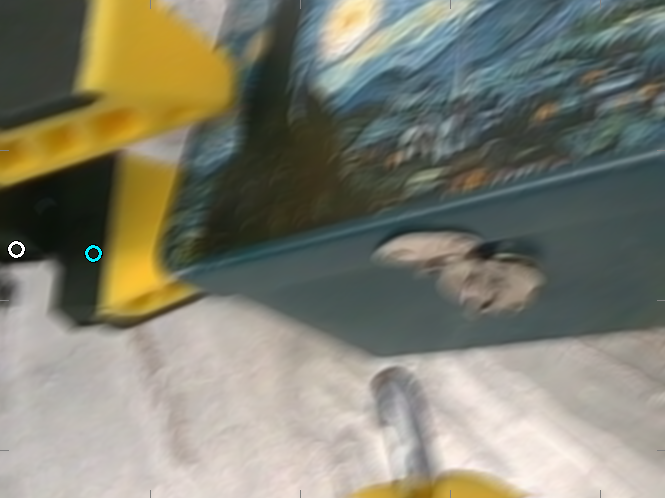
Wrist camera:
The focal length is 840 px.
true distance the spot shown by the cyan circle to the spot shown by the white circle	0.021 m
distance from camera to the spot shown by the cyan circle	0.249 m
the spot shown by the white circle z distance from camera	0.236 m
